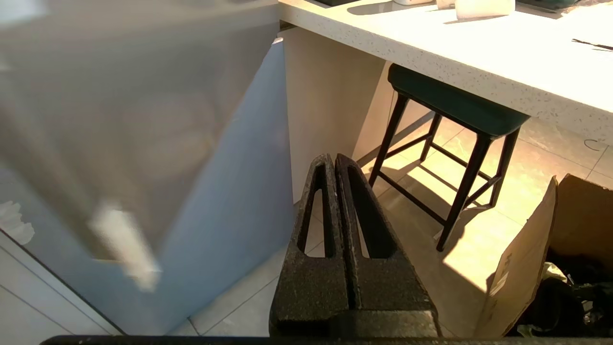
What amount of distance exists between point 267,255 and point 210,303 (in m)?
0.262

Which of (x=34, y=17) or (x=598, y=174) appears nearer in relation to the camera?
(x=34, y=17)

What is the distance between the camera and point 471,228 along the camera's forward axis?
1.357 metres

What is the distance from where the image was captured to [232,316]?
1.044 m

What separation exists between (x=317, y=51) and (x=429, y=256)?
0.928m

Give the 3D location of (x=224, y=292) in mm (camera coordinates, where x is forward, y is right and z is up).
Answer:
(1107, -303, -431)

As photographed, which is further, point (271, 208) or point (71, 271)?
point (271, 208)

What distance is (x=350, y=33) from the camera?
61.4 centimetres

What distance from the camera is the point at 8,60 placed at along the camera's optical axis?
0.413 meters

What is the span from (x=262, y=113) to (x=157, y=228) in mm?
388

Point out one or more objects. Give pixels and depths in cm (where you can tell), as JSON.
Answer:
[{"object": "dark stool", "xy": [455, 115], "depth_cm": 87.9}, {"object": "light stone counter", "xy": [455, 63], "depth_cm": 48.9}, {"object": "cardboard box", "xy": [551, 258]}]

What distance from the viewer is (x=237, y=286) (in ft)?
3.675

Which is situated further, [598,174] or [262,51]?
[598,174]

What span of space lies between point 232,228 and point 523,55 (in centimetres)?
82.6

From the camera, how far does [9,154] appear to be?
46.4 centimetres

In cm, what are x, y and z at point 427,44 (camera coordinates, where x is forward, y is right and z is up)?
(53.4, 21.0, 22.9)

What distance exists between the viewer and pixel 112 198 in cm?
61.7

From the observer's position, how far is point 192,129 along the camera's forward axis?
67.6 cm
